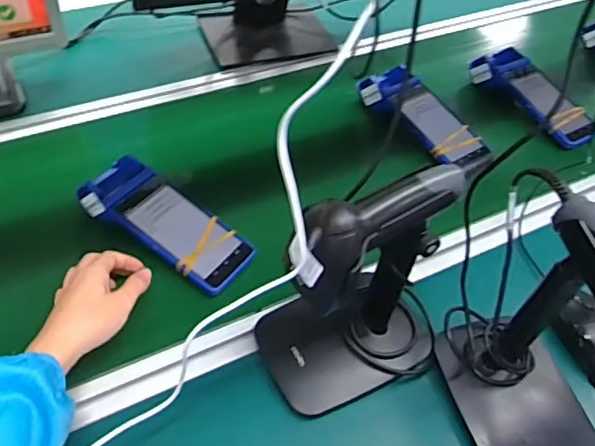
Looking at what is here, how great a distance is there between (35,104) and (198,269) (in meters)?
0.491

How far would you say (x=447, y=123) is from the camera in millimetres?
825

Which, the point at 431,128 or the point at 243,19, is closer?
the point at 431,128

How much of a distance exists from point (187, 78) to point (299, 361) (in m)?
0.560

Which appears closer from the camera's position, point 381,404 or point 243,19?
point 381,404

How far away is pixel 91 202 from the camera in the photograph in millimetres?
644

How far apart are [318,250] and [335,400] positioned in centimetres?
20.2

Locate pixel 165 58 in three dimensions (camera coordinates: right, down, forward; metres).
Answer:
(-0.232, -0.287, 0.946)

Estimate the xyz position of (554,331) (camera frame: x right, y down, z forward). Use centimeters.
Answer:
(28.9, 12.2, 63.1)

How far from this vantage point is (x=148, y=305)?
0.602m

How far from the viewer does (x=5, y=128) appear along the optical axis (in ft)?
2.736

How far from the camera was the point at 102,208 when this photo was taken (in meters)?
0.639

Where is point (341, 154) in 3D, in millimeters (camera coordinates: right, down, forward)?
(72, -115, 922)

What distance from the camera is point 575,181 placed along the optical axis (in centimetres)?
85.7

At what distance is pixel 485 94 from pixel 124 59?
2.078 ft

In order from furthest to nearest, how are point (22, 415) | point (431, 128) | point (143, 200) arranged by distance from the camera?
point (431, 128), point (143, 200), point (22, 415)

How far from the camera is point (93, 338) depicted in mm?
496

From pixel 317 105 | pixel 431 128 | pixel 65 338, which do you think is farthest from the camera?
pixel 317 105

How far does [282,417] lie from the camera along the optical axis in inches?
20.82

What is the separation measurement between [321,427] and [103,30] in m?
0.775

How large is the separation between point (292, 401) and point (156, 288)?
19.7cm

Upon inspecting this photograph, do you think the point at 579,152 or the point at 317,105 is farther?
the point at 317,105

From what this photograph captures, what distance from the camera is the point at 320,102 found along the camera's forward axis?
3.060ft
